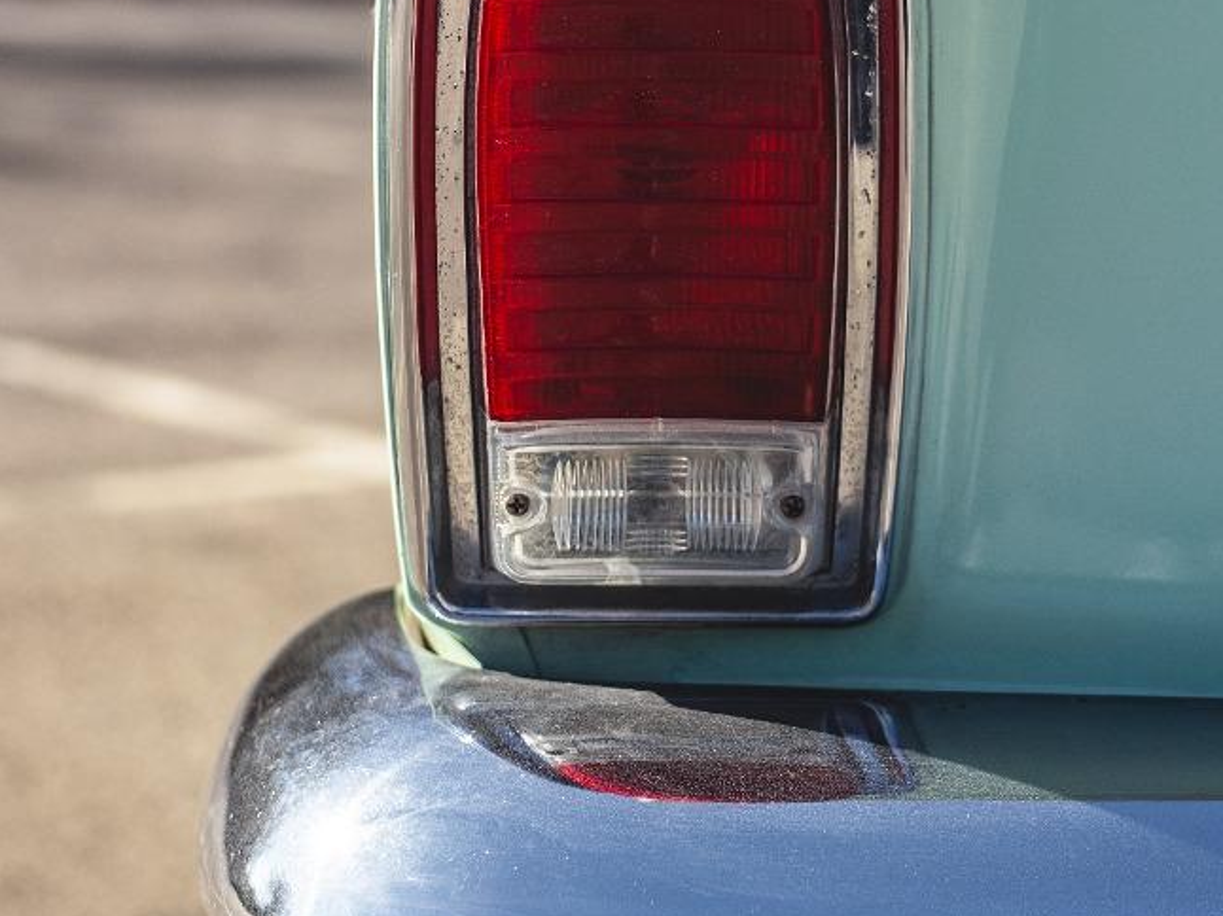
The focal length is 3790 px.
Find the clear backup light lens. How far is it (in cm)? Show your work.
Location: (657, 500)
Edge pixels: (493, 508), (822, 500)
Size in the image = √((822 - 493)² + (508 - 500)²) = 329 px
Actual size ≈ 7.8 cm
Distance from the camera = focal length · actual size / size in the image = 3790 · 7.8 / 329 = 89.9 cm
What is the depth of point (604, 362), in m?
0.900
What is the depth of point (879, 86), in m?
0.883
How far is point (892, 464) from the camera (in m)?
0.892
